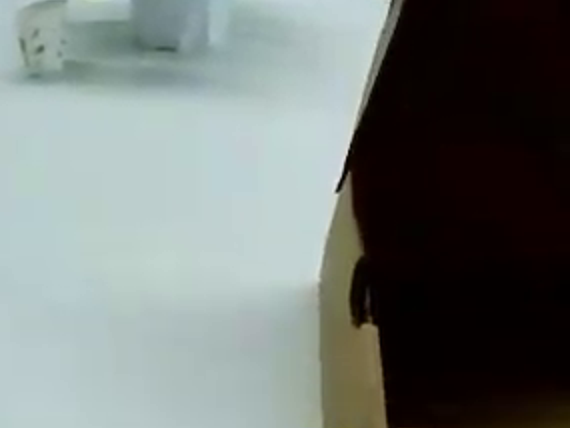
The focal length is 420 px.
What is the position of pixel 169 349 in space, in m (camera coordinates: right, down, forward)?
(-0.065, 0.070, 0.214)

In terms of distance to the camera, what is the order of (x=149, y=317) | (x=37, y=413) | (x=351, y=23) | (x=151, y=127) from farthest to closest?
(x=351, y=23)
(x=151, y=127)
(x=149, y=317)
(x=37, y=413)

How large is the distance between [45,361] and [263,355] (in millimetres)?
126

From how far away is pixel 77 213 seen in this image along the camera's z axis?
0.28 m

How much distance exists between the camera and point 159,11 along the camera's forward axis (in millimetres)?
462

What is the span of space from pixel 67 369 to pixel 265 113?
0.955ft

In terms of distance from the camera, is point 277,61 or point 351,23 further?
point 351,23

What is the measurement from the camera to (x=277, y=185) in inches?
12.77

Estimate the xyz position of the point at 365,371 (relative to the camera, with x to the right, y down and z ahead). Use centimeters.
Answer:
(2.3, 4.7, 11.9)

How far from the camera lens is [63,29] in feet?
1.39

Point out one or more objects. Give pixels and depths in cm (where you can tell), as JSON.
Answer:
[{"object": "brown cardboard shoe box", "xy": [565, 373], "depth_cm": 19.6}, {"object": "small cup", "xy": [41, 29]}]

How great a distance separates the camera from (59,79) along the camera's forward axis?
0.43 metres

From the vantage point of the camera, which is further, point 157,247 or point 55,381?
point 157,247

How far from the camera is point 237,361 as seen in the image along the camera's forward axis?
8.40 inches

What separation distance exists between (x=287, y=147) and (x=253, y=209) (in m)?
0.09

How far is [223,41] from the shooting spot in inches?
21.42

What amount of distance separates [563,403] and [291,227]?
8.23 inches

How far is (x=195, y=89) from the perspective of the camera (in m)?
0.43
